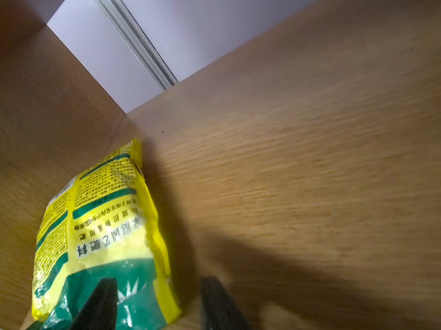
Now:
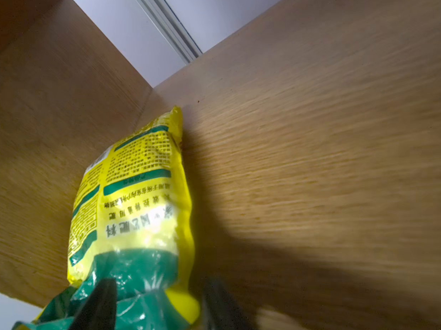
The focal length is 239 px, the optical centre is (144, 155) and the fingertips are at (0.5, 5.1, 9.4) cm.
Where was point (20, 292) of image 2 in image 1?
out of view
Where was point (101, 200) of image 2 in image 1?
[71, 224]
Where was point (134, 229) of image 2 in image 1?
[105, 245]
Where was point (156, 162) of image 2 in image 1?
[122, 183]
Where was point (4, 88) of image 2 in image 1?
out of view
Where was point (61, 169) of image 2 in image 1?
[30, 191]
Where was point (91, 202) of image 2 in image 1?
[60, 227]
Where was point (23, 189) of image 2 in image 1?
out of view
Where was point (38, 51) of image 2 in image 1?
[14, 78]
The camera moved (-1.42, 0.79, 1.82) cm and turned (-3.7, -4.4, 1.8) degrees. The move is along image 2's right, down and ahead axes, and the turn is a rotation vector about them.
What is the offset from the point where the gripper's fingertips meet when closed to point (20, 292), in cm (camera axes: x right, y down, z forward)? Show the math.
Match in image 1: out of view, so can't triangulate
Estimated depth ≈ 16.9 cm
Right of the camera ≈ -8.8 cm
Down from the camera ≈ 9.1 cm
Offset = (right, down, depth) − fingertips = (-8.8, 9.1, 16.9) − (0.5, 5.1, 9.4) = (-9.3, 4.0, 7.5) cm
Would the fingertips close on that exact spot? no
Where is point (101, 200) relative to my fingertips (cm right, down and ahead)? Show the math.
Match in image 1: (71, 224)
Lens distortion: small, but non-square pixels can throw off triangulation
Estimated depth ≈ 15.2 cm
Right of the camera ≈ -2.7 cm
Down from the camera ≈ 2.7 cm
Offset = (right, down, depth) − fingertips = (-2.7, 2.7, 15.2) − (0.5, 5.1, 9.4) = (-3.2, -2.4, 5.8) cm
Would the fingertips close on that exact spot? no
